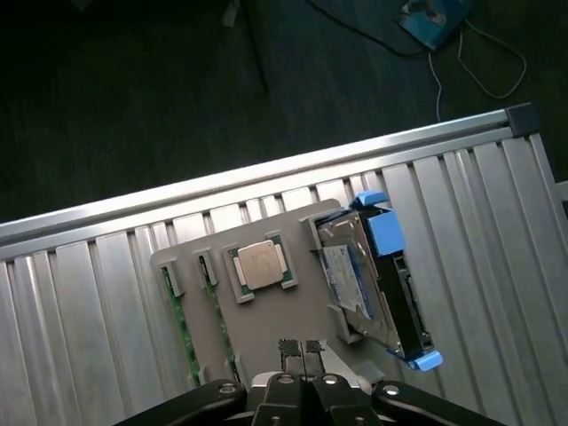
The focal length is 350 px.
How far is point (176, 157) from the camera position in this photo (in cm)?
121.6

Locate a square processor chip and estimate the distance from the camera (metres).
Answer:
[263, 264], 0.351 metres

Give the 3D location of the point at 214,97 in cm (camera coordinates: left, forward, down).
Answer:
(24.9, 125.9, -43.3)

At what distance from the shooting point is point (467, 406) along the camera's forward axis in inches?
15.15

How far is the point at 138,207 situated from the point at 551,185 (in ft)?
1.59

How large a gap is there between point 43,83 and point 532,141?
143.2 cm

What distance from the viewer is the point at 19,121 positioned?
117.7 centimetres

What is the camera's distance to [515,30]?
1476 mm

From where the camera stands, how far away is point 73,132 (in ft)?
3.90

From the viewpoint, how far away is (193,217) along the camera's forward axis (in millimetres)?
371

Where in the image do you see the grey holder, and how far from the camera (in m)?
(222, 301), 0.356 m

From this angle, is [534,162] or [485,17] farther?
[485,17]

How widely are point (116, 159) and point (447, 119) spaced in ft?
4.09

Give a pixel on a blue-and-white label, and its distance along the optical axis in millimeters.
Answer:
[342, 276], 302 millimeters

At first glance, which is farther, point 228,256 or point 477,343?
point 477,343

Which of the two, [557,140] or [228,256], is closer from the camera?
[228,256]

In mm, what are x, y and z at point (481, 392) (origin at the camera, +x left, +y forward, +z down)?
(-223, 388, 198)

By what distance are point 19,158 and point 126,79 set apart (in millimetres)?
447

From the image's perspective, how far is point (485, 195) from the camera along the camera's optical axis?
16.24 inches

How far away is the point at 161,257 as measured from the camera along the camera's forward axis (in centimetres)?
35.7
